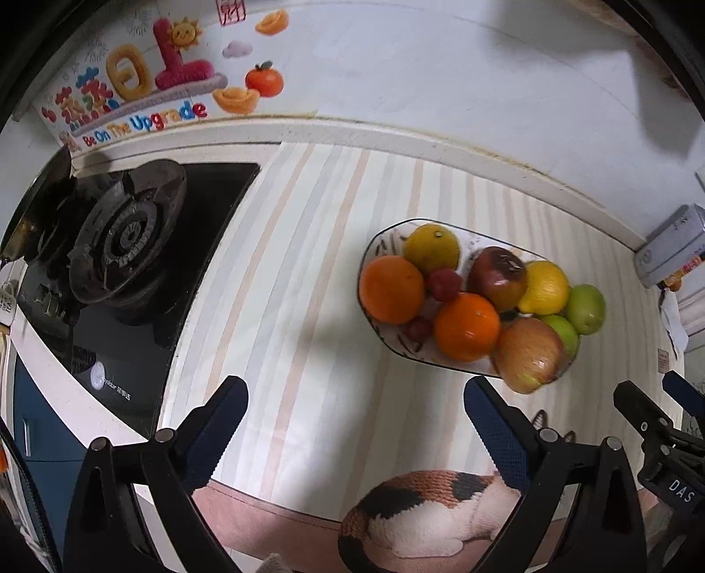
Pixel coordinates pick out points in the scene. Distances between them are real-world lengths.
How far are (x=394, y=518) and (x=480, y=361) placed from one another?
183 millimetres

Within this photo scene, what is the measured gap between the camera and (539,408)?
0.785 ft

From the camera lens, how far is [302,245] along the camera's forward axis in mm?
305

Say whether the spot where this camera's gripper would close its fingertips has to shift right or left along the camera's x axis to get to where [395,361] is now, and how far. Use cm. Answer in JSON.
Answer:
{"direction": "right", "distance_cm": 4.1}

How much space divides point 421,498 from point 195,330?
0.300 m

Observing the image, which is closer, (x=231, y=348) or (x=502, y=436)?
(x=502, y=436)

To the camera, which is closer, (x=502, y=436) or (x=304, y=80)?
(x=502, y=436)

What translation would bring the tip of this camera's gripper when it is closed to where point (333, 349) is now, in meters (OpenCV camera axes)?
(-0.020, 0.015, 0.133)

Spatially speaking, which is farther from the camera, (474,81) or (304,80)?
(304,80)

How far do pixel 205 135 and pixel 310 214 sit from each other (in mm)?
288

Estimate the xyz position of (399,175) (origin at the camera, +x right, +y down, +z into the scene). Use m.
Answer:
(0.064, -0.174, 0.348)

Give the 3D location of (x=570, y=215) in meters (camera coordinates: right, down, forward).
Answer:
(0.376, -0.146, 0.342)

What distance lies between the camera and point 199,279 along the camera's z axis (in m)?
0.287

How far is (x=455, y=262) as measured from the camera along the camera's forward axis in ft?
0.803

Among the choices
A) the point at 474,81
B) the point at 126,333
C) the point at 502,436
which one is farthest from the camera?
the point at 126,333

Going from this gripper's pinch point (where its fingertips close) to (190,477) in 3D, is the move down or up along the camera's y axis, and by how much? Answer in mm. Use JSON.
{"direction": "down", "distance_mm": 20}

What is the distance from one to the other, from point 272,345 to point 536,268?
28.9 centimetres

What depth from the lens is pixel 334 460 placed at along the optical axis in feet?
0.738

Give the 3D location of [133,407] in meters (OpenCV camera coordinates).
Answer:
(-0.267, 0.130, 0.225)

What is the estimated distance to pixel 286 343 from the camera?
26.5cm

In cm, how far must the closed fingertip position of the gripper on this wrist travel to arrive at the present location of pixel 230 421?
6.4

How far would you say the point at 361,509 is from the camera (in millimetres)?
206

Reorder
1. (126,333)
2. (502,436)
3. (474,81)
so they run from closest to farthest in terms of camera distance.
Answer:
(502,436), (474,81), (126,333)

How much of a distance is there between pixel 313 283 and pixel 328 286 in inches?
0.63

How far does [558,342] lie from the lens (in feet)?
0.577

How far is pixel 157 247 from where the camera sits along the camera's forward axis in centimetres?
26.5

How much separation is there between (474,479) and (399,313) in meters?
0.196
